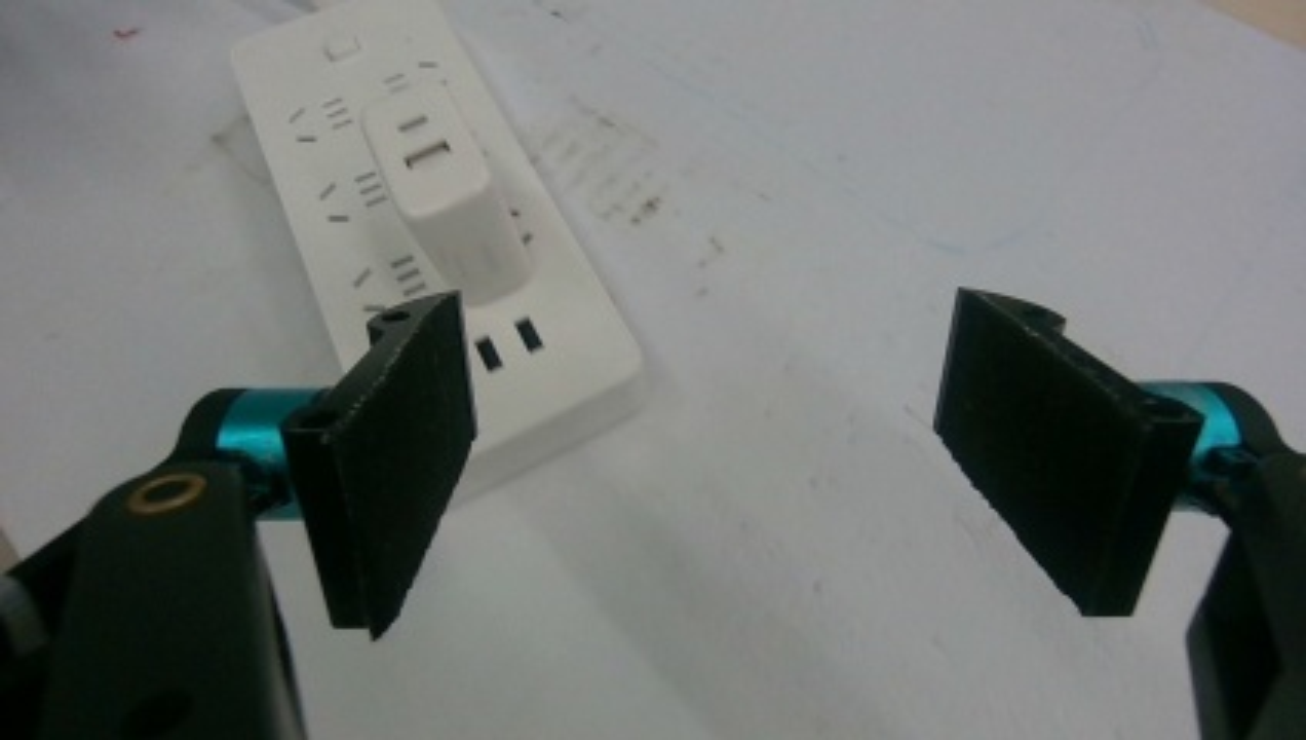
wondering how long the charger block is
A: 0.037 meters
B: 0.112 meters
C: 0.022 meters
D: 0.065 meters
D
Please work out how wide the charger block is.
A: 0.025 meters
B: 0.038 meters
A
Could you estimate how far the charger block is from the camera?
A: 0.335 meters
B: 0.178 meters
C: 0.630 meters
B
